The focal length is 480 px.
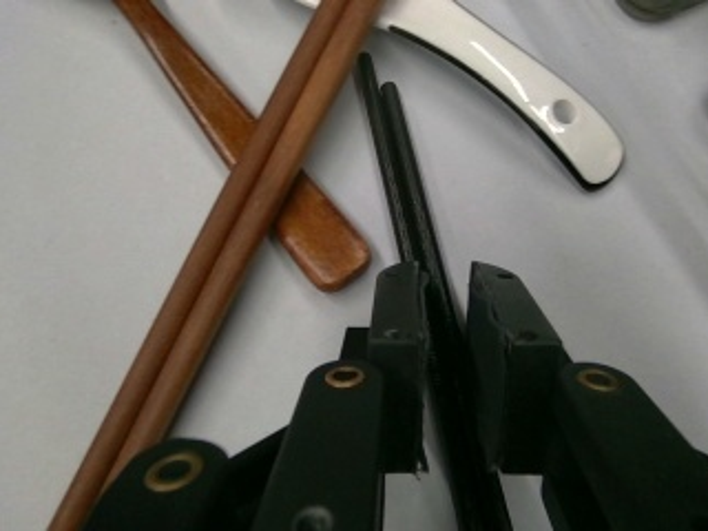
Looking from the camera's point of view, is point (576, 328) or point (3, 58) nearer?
point (576, 328)

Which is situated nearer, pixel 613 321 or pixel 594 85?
pixel 613 321

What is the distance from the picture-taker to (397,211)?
0.388 ft

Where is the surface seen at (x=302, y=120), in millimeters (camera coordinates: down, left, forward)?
(-34, 12, 114)

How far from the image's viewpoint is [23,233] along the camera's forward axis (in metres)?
0.13

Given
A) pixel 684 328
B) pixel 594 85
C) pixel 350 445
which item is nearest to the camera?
pixel 350 445

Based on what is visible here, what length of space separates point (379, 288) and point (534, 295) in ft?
0.15

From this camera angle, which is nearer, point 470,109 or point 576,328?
point 576,328

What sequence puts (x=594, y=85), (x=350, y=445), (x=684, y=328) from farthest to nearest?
1. (x=594, y=85)
2. (x=684, y=328)
3. (x=350, y=445)

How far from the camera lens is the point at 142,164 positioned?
0.13m

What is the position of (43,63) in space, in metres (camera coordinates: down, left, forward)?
(-0.058, 0.088, 0.144)

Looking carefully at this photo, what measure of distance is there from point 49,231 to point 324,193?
0.228 ft

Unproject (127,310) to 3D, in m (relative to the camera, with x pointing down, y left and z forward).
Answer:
(0.011, 0.053, 0.118)

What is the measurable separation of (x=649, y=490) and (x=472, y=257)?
71 millimetres

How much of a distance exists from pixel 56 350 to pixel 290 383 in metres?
0.06

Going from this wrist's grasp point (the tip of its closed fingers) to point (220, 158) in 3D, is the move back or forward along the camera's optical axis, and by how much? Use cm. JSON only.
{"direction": "forward", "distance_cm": 1.8}

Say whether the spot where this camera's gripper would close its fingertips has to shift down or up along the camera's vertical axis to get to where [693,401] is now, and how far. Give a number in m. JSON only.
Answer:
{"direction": "down", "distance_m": 0.024}

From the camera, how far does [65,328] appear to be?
0.12 metres

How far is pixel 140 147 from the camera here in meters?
0.13

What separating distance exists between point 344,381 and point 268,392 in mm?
48

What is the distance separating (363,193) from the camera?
0.404 ft

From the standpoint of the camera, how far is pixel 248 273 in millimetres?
119

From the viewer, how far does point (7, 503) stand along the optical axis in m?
0.11

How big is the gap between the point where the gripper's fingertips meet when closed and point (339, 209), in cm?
3.2

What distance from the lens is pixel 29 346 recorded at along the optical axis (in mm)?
117

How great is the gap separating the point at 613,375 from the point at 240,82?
119 millimetres

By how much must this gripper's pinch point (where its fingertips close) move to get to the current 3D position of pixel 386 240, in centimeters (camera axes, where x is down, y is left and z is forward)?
(-1.3, 1.1, 0.7)
